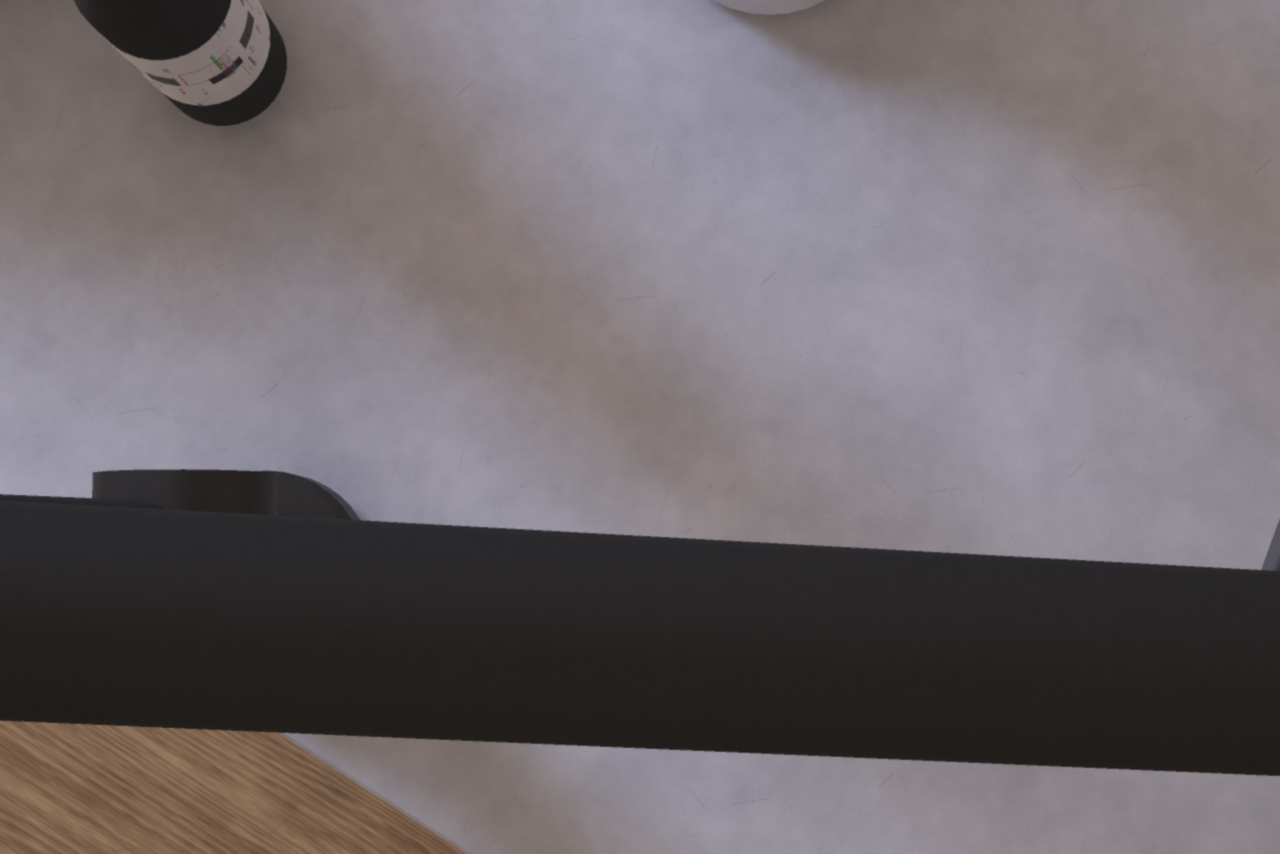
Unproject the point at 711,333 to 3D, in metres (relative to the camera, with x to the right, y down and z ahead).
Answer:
(0.033, -0.043, 0.857)

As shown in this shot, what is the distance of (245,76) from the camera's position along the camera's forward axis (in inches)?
31.95

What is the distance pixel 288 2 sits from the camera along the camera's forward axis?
2.847ft

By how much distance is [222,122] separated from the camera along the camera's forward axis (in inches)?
33.73

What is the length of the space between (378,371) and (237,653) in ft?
1.47

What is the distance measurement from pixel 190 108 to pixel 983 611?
0.52 meters

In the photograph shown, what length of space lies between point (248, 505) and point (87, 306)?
0.807ft

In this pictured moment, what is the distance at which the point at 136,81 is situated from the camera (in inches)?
34.07

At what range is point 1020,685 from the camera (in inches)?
17.12

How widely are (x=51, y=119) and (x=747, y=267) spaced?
13.08 inches

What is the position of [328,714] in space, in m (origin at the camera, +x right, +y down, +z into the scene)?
(-0.072, 0.066, 0.427)

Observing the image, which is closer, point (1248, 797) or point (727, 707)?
point (727, 707)

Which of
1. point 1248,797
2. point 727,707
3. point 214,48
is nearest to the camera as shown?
point 727,707

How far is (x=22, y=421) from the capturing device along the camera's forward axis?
0.85 meters

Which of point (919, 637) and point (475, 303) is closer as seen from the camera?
point (919, 637)

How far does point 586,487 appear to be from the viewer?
85.2cm

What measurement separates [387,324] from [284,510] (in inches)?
4.01

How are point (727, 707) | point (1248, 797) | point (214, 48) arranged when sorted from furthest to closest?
point (1248, 797) → point (214, 48) → point (727, 707)

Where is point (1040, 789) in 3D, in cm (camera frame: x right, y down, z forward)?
(18.2, 16.5, 84.2)

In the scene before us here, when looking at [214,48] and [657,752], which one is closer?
[214,48]

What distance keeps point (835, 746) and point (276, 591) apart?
0.449 ft

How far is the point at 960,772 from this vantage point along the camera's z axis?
842 millimetres

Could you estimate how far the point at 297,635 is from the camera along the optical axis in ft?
1.37
